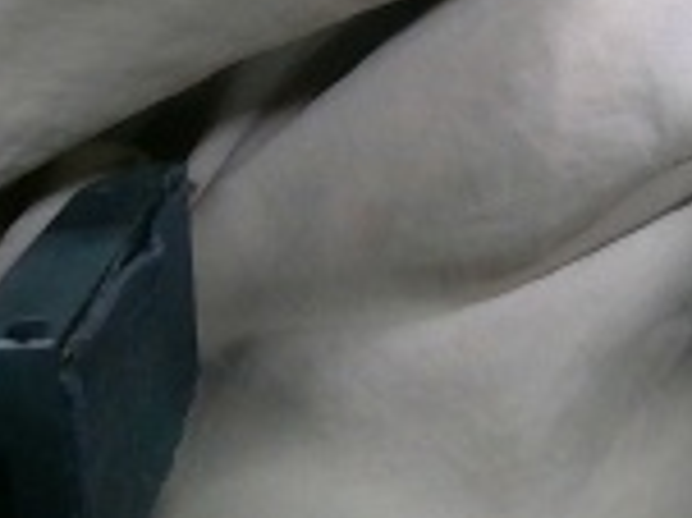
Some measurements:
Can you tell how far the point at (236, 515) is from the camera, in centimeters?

Approximately 9.9 cm

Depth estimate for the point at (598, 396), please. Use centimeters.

Approximately 9.9 cm

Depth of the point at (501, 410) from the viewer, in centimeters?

Approximately 9.8 cm

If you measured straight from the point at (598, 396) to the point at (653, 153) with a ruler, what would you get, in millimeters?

Approximately 25 mm

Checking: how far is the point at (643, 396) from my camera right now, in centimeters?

Approximately 10.0 cm

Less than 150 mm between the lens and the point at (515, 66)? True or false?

True

